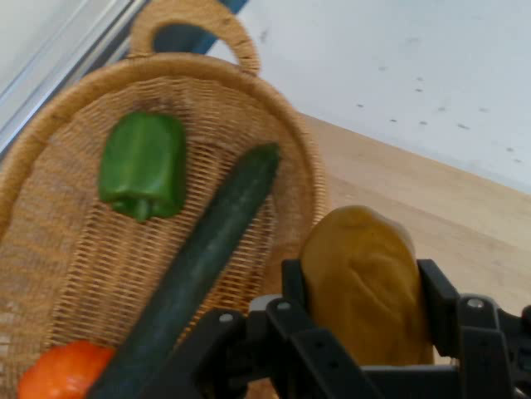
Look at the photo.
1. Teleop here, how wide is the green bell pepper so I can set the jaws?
0.065 m.
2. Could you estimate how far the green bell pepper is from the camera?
0.388 m.
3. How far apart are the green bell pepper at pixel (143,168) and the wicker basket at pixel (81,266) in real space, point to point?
0.118 m.
